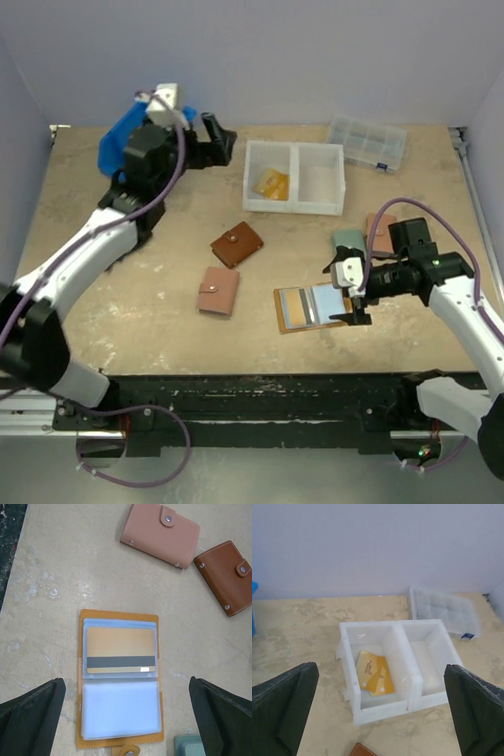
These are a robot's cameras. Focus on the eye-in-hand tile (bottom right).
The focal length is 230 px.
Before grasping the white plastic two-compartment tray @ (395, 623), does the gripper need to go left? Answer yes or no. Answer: No
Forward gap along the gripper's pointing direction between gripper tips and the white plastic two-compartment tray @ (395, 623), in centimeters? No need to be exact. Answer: 25 cm or so.
